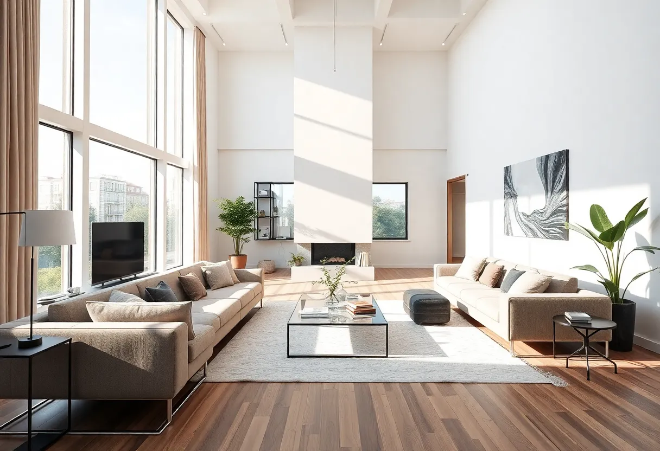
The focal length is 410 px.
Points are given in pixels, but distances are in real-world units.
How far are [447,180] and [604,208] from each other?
5814 mm

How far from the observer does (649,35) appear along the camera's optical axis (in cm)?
396

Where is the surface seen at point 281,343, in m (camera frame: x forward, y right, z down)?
(4.41, -0.52, 1.27)

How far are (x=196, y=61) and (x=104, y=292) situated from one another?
21.7 ft

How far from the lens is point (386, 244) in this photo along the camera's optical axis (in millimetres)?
10672

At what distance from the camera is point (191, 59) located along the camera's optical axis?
28.3 feet

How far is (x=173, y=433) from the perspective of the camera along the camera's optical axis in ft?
8.48

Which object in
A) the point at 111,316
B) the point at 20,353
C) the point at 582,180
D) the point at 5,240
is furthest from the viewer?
the point at 582,180

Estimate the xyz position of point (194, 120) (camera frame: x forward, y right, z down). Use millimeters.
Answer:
(8586, -2831, -2187)

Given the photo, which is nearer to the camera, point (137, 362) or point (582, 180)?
point (137, 362)

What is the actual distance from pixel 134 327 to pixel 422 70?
9.66 metres

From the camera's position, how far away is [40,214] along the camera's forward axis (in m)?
2.51

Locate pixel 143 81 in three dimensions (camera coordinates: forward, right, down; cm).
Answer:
(670, -304, -234)

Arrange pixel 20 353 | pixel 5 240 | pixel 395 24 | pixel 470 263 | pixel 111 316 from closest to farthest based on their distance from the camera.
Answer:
pixel 20 353, pixel 111 316, pixel 5 240, pixel 470 263, pixel 395 24

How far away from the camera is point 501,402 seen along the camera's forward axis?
301 centimetres

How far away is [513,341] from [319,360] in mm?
1910

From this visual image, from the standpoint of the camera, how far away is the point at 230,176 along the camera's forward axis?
1050cm

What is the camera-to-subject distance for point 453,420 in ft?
8.96

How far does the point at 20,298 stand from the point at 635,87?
6260mm

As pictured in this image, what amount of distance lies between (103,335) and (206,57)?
27.3 feet

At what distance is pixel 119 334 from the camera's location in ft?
8.82

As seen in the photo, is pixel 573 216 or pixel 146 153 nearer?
pixel 573 216

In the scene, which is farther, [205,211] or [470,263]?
[205,211]
